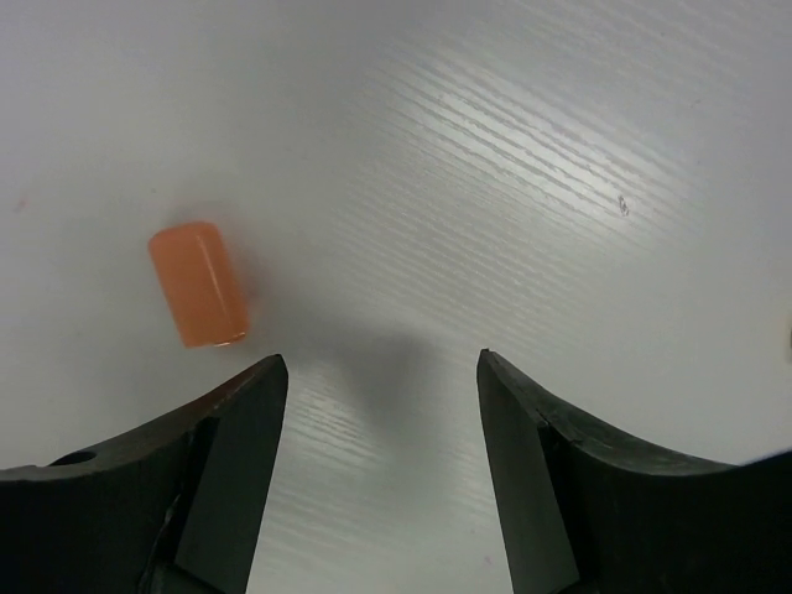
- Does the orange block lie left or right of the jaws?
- left
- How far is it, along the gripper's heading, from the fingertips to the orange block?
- 1.4 inches
